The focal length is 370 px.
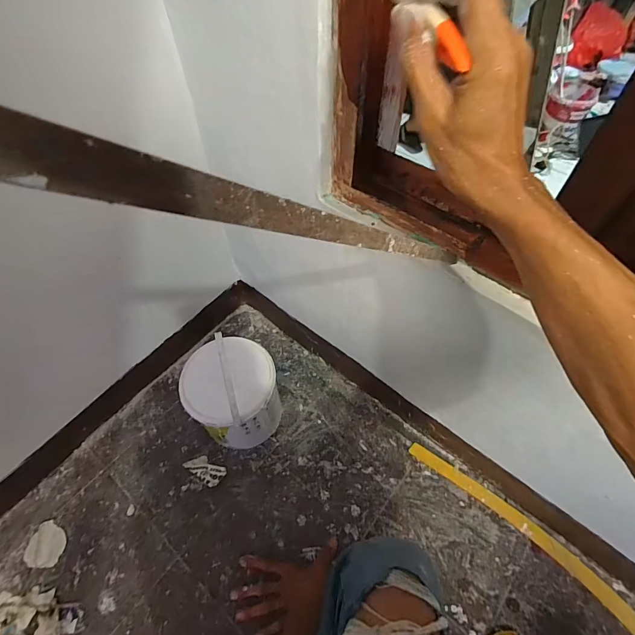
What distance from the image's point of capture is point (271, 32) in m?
0.422

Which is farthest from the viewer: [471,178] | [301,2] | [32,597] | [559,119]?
[559,119]

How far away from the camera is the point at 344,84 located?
0.423 meters

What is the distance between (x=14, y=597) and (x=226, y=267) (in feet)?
2.412

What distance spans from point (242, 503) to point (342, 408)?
11.37 inches

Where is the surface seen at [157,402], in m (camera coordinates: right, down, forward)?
(-0.374, 0.199, 0.878)

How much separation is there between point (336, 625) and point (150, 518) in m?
0.460

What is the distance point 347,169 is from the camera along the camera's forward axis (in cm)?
50.6

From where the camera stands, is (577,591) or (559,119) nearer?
(577,591)

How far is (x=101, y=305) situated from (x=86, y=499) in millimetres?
400

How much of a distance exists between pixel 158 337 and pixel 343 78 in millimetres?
657

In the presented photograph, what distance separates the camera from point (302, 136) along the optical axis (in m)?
0.498

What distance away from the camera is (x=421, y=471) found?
0.790 meters

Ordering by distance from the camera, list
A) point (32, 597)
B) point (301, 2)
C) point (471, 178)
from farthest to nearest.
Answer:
point (32, 597), point (301, 2), point (471, 178)

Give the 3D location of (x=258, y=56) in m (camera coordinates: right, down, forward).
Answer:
(-0.074, -0.323, 0.464)

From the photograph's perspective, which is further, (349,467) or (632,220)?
(349,467)

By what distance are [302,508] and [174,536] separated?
24.9cm

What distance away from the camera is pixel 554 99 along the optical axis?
5.091 ft

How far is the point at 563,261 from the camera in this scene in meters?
0.257

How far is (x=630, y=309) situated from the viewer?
0.788 feet

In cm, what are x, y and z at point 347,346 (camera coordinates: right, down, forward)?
(6.4, 6.1, 79.8)

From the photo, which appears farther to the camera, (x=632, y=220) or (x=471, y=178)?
(x=632, y=220)

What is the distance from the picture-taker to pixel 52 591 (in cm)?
67.2
